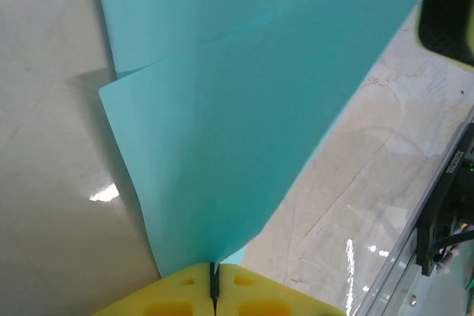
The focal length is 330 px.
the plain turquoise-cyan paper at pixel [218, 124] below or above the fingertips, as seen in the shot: Above.
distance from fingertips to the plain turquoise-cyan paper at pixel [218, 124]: 46mm.
